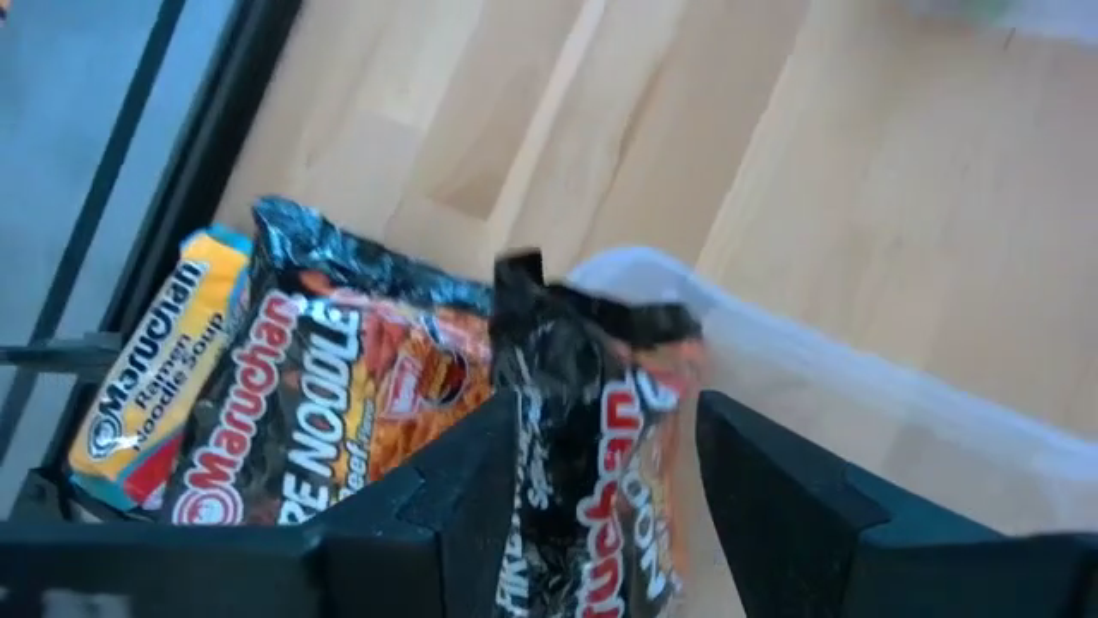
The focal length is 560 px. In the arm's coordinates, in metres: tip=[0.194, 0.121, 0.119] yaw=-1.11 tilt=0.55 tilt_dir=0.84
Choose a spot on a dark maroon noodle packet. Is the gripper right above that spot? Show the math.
Dark maroon noodle packet: at (584, 431)
Spot straight below the gripper: (610, 411)
Offset right in the image ≈ -0.007 m
Offset up in the image ≈ -0.004 m
Image right, in the arm's axes = (cos(yaw), sin(yaw)) = (cos(-1.11), sin(-1.11)) = (0.445, -0.896)
Image up, in the arm's axes = (-sin(yaw), cos(yaw)) = (0.896, 0.445)
Move = offset right · image right + offset up · image up = -0.007 · (0.445, -0.896) + (-0.004) · (0.896, 0.445) = (-0.007, 0.004) m
New position = tip + move = (0.194, 0.121) + (-0.007, 0.004) = (0.187, 0.125) m
Length of the move = √((-0.007)² + 0.004²) = 0.008 m
Lined up (within 0.02 m)? 0.008 < 0.02, so yes
